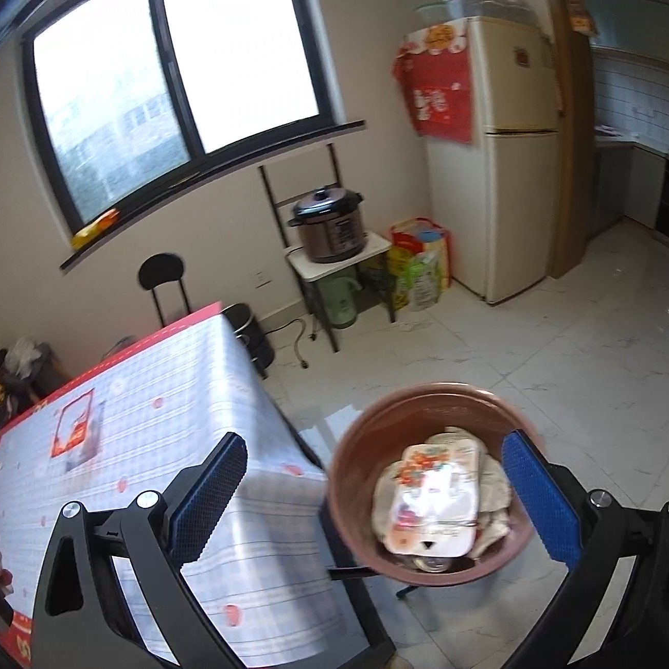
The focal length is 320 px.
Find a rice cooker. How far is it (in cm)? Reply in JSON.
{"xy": [326, 217], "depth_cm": 110.2}
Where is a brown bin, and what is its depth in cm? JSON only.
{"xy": [403, 419], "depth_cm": 42.7}
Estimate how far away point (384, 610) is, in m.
0.692
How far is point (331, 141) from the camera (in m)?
1.271
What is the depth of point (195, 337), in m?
0.555
